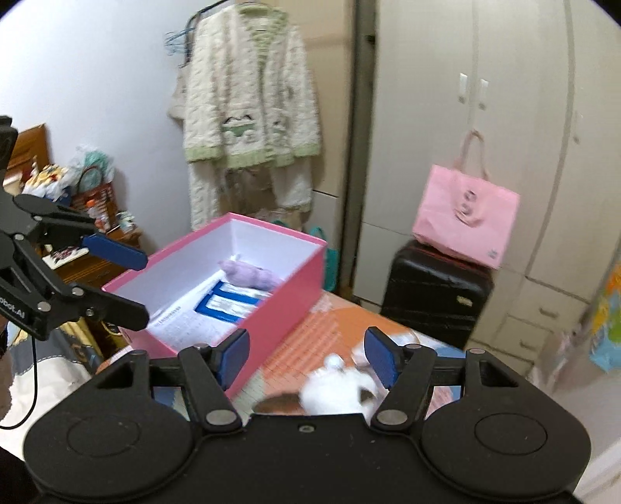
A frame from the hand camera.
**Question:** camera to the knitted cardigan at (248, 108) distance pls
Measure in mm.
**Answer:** 888

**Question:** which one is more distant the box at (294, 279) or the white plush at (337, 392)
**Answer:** box

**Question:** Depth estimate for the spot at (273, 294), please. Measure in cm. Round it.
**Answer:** 35

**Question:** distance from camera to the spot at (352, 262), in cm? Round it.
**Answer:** 137

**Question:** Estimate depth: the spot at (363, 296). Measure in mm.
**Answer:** 1326

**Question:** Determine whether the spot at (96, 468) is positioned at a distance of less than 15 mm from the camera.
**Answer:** no

